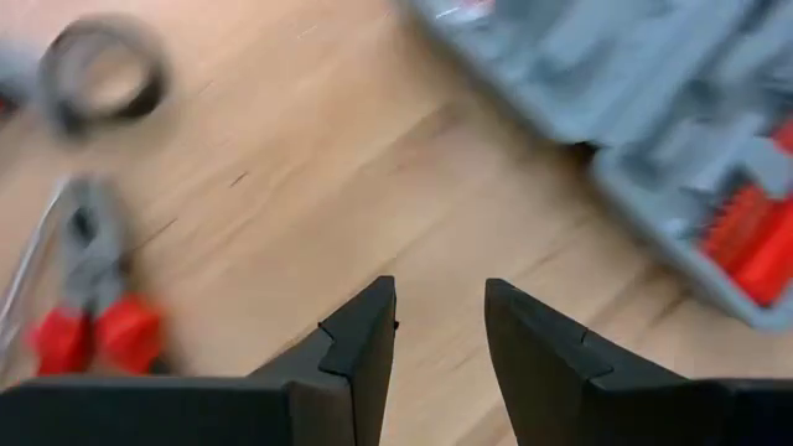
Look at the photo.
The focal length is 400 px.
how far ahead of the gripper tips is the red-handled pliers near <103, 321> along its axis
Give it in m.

Roughly 0.037 metres.

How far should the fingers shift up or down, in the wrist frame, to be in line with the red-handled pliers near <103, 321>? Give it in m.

0.033 metres down.

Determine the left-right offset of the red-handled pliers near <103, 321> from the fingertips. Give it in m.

0.127 metres to the left.

